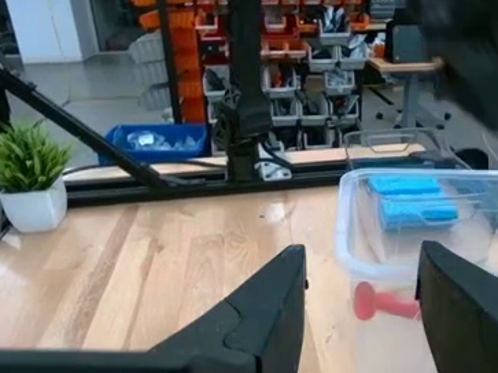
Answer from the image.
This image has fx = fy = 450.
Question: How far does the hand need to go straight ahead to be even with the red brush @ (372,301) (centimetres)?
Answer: Around 20.5 cm to go.

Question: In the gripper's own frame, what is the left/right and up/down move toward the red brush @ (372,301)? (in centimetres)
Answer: The sideways and vertical offset from the gripper's axis to the red brush @ (372,301) is 3.5 cm right and 15.7 cm down.

